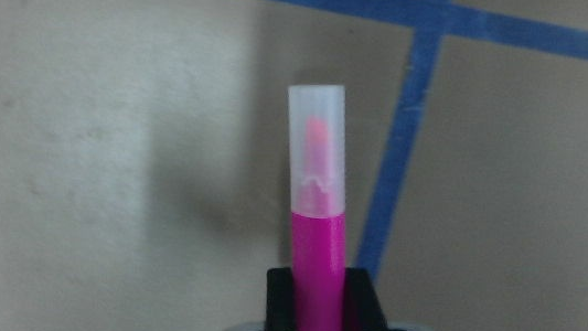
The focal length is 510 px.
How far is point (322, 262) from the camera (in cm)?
14.2
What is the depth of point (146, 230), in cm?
19.0
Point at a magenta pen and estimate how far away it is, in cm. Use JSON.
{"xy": [314, 104], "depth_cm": 14.3}
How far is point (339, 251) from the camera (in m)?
0.145
